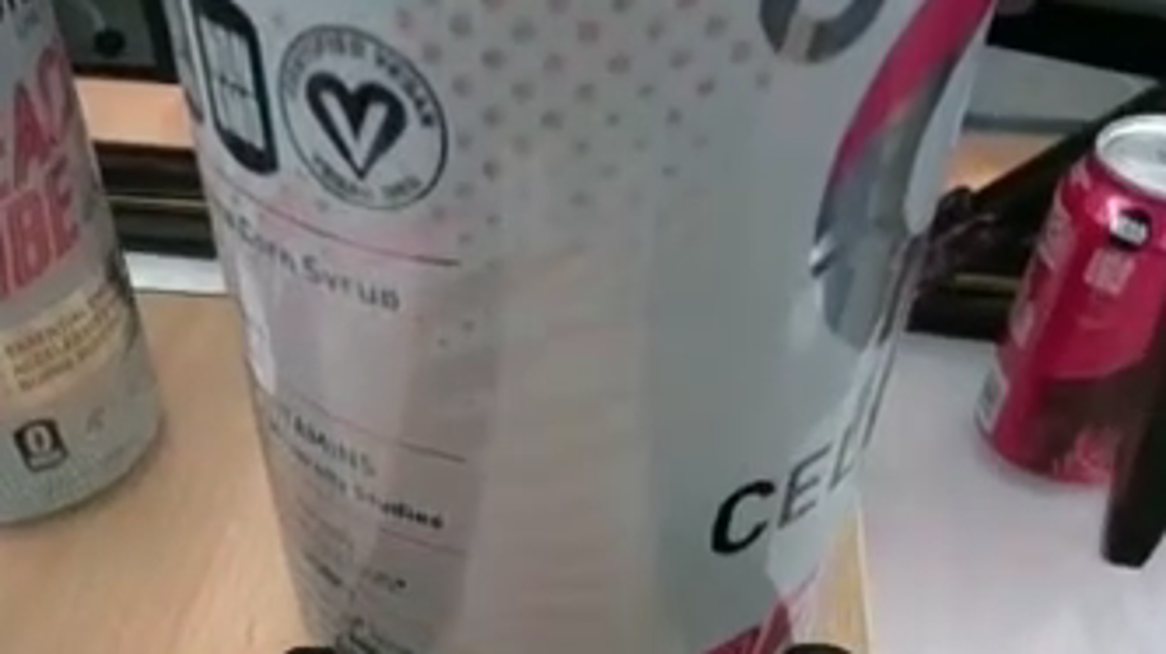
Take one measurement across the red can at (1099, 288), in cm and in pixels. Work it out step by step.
Real span ≈ 12.7 cm
Opposite edges: (1038, 473), (1157, 115)
Span in pixels = sqrt((1157 - 1038)^2 + (473 - 115)^2) = 377 px
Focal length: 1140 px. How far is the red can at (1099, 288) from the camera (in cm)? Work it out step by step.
Depth = focal length * real span / span in pixels = 1140 * 12.7 / 377 = 38.4 cm
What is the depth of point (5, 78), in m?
0.169
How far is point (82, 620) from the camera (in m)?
0.207
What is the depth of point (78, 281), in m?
0.198
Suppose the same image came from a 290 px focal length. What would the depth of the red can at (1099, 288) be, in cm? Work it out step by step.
Depth = focal length * real span / span in pixels = 290 * 12.7 / 377 = 9.8 cm
